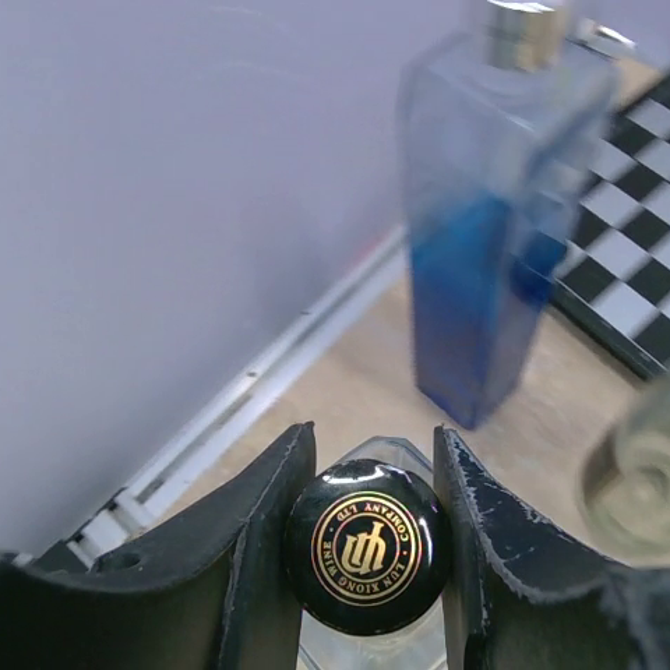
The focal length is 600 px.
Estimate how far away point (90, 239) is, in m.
0.322
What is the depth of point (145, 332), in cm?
39.5
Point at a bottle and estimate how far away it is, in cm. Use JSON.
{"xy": [507, 97], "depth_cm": 19.2}
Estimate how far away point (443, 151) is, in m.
0.222
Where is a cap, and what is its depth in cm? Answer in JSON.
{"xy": [366, 536], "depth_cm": 10.4}
